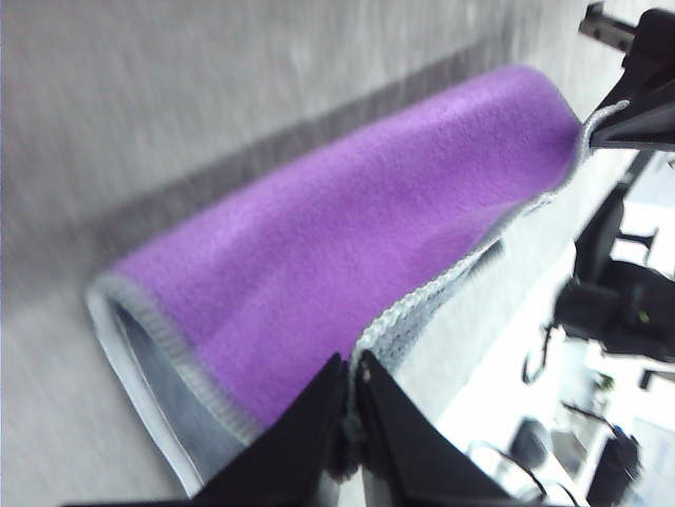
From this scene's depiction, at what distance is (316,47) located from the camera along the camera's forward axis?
171mm

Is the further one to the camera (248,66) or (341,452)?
(248,66)

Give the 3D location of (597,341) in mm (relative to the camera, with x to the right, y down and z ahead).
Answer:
(304, 110, 596)

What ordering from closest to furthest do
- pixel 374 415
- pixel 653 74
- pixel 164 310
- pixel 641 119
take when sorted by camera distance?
pixel 374 415, pixel 164 310, pixel 641 119, pixel 653 74

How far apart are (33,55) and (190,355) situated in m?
0.085

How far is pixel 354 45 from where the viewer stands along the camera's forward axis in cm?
18.7

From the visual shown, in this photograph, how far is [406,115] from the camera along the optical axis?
8.66 inches

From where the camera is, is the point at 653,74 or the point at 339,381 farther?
the point at 653,74

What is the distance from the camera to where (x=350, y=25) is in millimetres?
182

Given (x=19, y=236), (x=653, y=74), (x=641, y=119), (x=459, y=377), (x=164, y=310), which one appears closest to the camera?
(x=19, y=236)

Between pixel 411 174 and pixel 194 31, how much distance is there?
4.43 inches

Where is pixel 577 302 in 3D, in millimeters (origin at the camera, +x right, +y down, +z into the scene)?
(285, 63, 607)

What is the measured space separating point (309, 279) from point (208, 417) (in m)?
0.058

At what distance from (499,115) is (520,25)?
0.269 ft

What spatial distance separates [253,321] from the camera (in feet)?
0.520

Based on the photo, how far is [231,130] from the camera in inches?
5.99

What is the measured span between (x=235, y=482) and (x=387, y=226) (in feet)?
0.479

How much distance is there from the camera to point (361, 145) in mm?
199

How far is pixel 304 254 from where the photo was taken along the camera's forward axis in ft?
0.577

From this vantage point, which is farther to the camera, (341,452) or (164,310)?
(164,310)

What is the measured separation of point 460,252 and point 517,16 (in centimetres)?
17.3

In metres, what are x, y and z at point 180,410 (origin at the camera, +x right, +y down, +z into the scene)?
(-0.055, 0.051, 0.155)

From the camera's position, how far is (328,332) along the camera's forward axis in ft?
0.588
